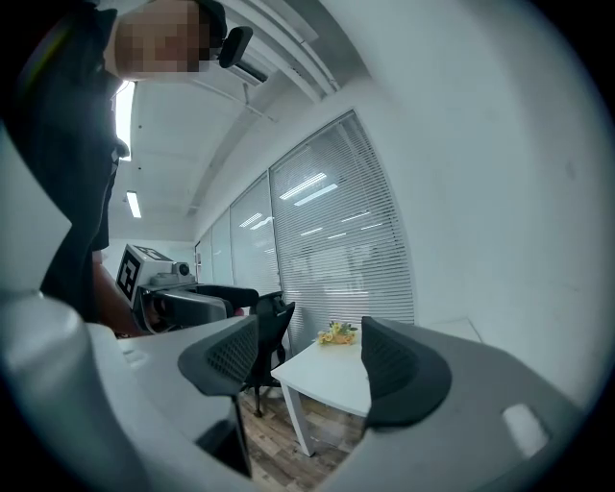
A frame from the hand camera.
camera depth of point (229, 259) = 2305 mm
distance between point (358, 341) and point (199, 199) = 5147 mm
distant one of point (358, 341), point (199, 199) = Point (199, 199)
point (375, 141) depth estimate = 868 mm
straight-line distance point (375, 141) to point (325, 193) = 553 mm
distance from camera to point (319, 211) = 1181 mm
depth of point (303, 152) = 1319 mm
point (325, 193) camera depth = 1151 mm
